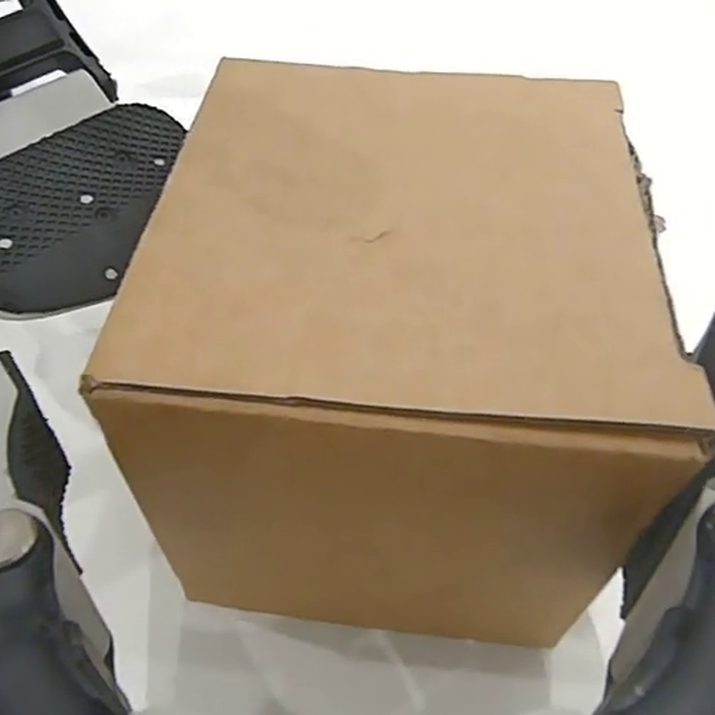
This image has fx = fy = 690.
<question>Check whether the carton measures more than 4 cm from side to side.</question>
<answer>Yes</answer>
